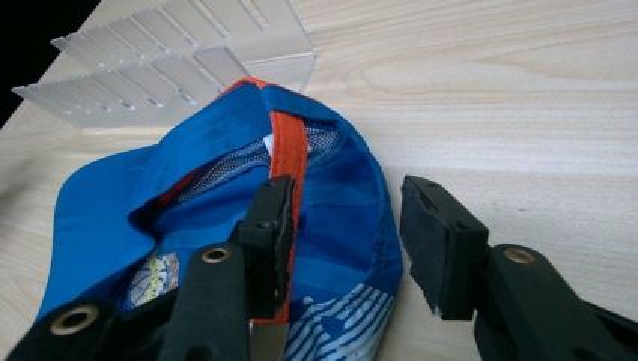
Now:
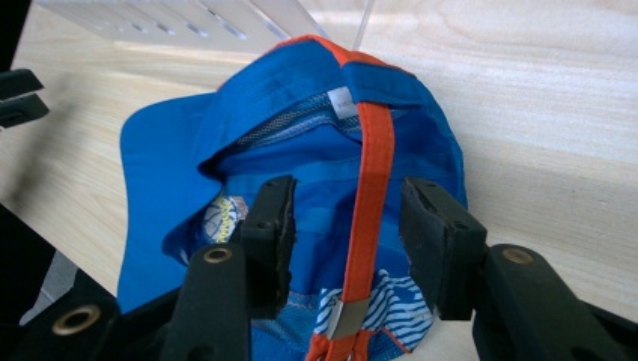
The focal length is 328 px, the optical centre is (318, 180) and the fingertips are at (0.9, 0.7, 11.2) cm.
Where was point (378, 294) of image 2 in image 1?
[302, 328]
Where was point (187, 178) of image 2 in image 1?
[118, 232]
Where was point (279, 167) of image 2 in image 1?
[215, 219]
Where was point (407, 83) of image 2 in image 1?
[324, 110]
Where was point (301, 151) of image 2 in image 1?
[238, 196]
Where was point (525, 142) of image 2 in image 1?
[444, 166]
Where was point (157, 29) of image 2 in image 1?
[121, 106]
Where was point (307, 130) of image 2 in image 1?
[243, 172]
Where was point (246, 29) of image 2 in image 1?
[197, 94]
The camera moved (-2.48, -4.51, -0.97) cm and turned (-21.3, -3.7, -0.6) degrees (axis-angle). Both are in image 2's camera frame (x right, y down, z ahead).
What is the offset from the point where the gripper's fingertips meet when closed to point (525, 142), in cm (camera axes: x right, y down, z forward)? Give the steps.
Same point in image 1: (444, 166)
Lens distortion: small
Without the rotation = (444, 166) rotated by (21.3, 3.7, 0.6) degrees = (483, 35)
Disparity in y = 35 - 142 = -107 px
Pixels from centre = 35 - 180 = -145 px
Depth = (focal length * move down - pixels from centre * move ahead) / disparity = (328 * (-4.51) - (-145) * (-0.97)) / (-107) = (-1479.28 - 140.65) / (-107) = -1619.93 / (-107) = 15.1 cm
Right of the camera = (x - centre x) * depth / focal length = (525 - 318) * 15.1 / 328 = 9.5 cm
Down from the camera = (y - centre y) * depth / focal length = (142 - 180) * 15.1 / 328 = -1.7 cm
Offset = (right, down, depth) - fingertips = (9.5, -1.7, 15.1) - (0.9, 0.7, 11.2) = (8.6, -2.4, 3.9) cm
Between the fingers? no
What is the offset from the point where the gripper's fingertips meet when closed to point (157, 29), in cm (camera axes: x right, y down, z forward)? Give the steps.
Same point in image 1: (121, 106)
Lens distortion: small
Without the rotation = (121, 106) rotated by (21.3, 3.7, 0.6) degrees = (120, -37)
Disparity in y = -37 - 29 = -66 px
Pixels from centre = -37 - 180 = -217 px
Depth = (focal length * move down - pixels from centre * move ahead) / disparity = (328 * (-4.51) - (-217) * (-0.97)) / (-66) = (-1479.28 - 210.49) / (-66) = -1689.77 / (-66) = 25.6 cm
Right of the camera ~ -12.7 cm
Down from the camera ~ -11.9 cm
Offset = (right, down, depth) - fingertips = (-12.7, -11.9, 25.6) - (0.9, 0.7, 11.2) = (-13.6, -12.6, 14.4) cm
Between the fingers? no
